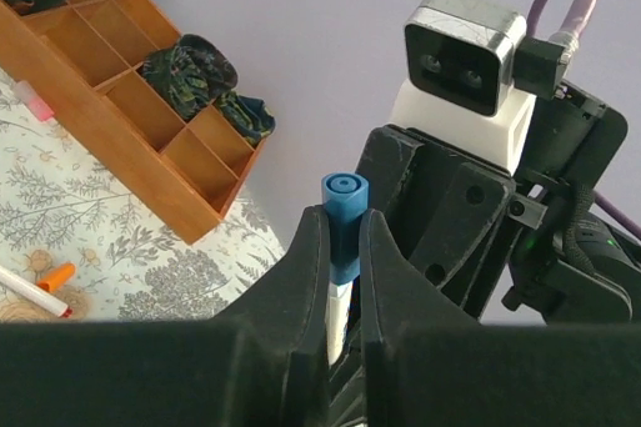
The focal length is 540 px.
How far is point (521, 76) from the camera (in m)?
0.21
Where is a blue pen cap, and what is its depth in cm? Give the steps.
Location: (346, 186)
Edge pixels: (345, 172), (345, 282)
Size in pixels = 282 - 172 = 110 px
Real size ≈ 2.8 cm
Depth = focal length · real size / size in pixels = 540 · 2.8 / 110 = 13.7 cm
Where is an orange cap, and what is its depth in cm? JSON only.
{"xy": [59, 274], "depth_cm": 39.3}
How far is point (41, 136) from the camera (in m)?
0.47
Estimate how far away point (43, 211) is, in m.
0.43
